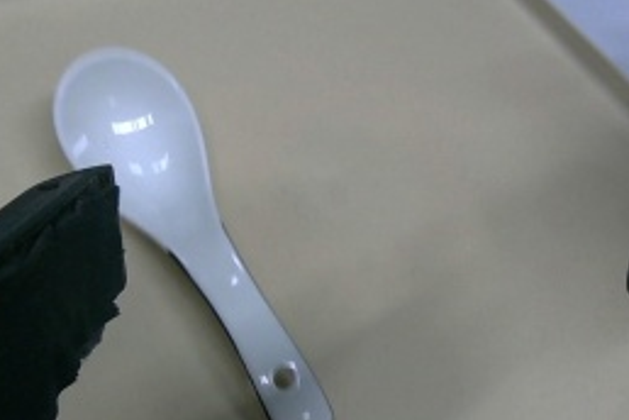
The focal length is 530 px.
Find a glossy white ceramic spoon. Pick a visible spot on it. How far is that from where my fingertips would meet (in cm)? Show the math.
Where the fingertips would meet: at (371, 206), depth ≈ 11.4 cm
Glossy white ceramic spoon: at (188, 233), depth ≈ 16.7 cm
Ahead = object depth - fingertip depth = 16.7 - 11.4 = 5.3 cm
Right of the fingertips ≈ -5.3 cm
Down from the fingertips ≈ 1.2 cm
Total distance = sqrt(ahead^2 + right^2 + down^2) = sqrt(5.3^2 + (-5.3)^2 + 1.2^2) = 7.6 cm
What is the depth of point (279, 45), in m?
0.237
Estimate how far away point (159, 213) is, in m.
0.167
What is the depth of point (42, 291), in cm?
6.7
